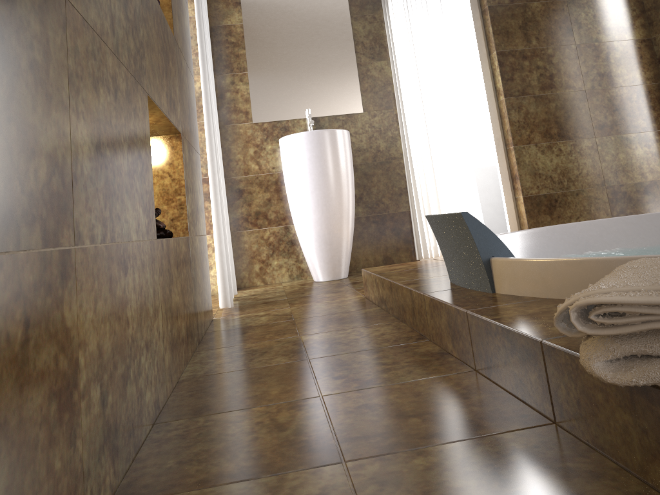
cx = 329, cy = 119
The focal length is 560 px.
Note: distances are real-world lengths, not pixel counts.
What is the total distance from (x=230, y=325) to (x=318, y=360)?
0.82 m

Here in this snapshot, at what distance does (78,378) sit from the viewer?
71cm

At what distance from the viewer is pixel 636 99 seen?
4.17 meters

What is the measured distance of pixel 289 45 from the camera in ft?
12.9

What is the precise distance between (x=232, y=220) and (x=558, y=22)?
110 inches

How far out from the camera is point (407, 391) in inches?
43.5

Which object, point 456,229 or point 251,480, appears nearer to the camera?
point 251,480

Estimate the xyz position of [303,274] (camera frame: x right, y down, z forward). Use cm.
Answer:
(-17, 101, 364)

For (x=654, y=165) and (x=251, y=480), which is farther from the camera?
(x=654, y=165)

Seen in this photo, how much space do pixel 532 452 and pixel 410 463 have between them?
170 millimetres

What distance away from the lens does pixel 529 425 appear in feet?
2.84

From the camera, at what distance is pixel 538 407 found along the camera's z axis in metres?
0.92

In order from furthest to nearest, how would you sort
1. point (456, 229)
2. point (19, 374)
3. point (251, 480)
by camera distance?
point (456, 229)
point (251, 480)
point (19, 374)

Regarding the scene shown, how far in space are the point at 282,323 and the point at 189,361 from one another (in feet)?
1.64

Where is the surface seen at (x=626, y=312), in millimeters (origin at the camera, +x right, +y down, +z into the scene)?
(341, 222, 641)

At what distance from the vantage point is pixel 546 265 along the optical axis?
1240mm

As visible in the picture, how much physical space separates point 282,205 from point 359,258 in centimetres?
63

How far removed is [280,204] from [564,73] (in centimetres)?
230

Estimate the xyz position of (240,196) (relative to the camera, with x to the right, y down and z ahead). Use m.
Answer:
(-0.60, 0.51, 3.69)

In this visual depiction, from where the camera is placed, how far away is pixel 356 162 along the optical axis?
3.83 m

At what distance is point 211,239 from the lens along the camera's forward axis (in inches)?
135

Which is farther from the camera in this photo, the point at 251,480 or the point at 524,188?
the point at 524,188

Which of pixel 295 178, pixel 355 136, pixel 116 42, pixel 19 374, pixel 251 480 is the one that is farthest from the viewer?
pixel 355 136
